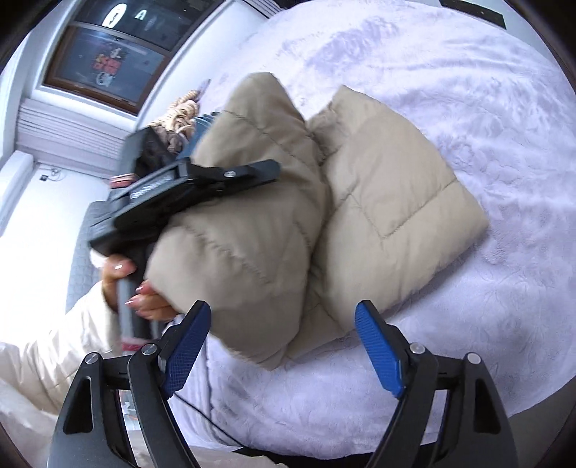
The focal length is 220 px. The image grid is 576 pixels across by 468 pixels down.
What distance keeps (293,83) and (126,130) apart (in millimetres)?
2017

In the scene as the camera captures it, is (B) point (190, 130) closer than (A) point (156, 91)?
Yes

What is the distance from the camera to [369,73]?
0.901ft

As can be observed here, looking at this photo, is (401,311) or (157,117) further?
(157,117)

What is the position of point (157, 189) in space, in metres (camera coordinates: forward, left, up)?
(0.115, 0.076, 0.034)

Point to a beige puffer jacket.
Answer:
[378, 187]

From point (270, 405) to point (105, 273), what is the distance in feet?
0.92

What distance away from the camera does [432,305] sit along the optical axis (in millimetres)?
161

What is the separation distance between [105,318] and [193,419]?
0.45m

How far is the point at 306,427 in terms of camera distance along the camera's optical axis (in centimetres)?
20.5

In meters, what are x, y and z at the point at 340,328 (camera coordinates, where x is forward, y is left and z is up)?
(0.197, -0.056, -0.081)

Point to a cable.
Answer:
(202,413)

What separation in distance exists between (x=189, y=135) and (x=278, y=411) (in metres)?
1.10

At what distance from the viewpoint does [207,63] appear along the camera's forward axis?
1292 mm

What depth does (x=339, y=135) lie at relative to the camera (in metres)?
0.21

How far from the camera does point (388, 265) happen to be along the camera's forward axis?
0.16 meters

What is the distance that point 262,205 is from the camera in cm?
16.2

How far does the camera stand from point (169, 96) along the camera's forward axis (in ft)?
4.71

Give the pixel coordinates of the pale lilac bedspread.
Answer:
(485,107)

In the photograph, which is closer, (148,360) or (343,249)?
(148,360)
